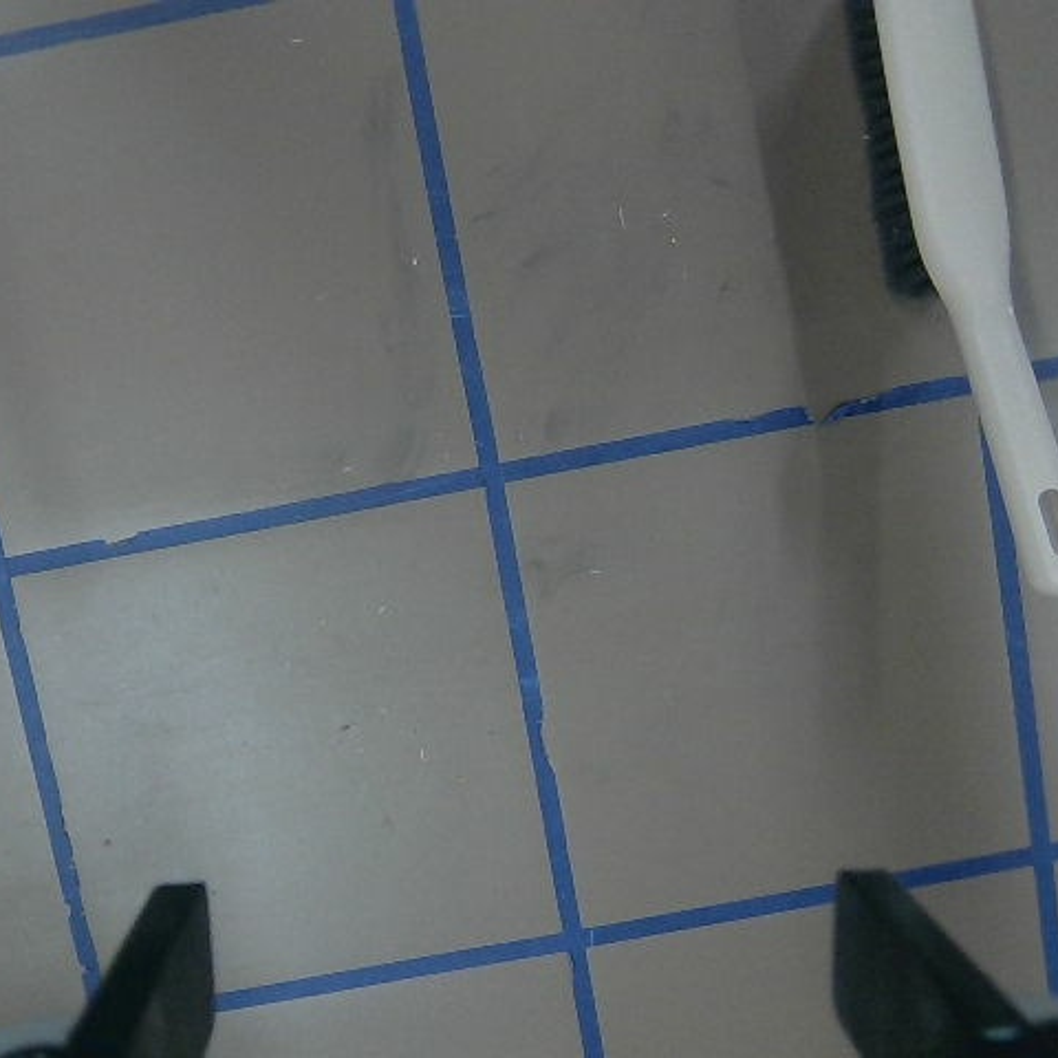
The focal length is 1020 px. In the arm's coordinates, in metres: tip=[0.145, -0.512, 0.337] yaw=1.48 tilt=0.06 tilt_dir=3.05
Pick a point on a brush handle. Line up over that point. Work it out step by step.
Brush handle: at (1054, 549)
Where the gripper would land: (470, 623)
Offset right in the picture ≈ 0.231 m
Offset up in the picture ≈ 0.036 m
Picture right, in the arm's axes = (cos(yaw), sin(yaw)) = (cos(1.48), sin(1.48)) = (0.091, 0.996)
Picture up, in the arm's axes = (-sin(yaw), cos(yaw)) = (-0.996, 0.091)
Move = offset right · picture right + offset up · picture up = 0.231 · (0.091, 0.996) + 0.036 · (-0.996, 0.091) = (-0.015, 0.233) m
New position = tip + move = (0.145, -0.512) + (-0.015, 0.233) = (0.130, -0.279) m
Length of the move = √((-0.015)² + 0.233²) = 0.233 m
Lined up before the move (within 0.02 m)? 0.233 ≥ 0.02, so no
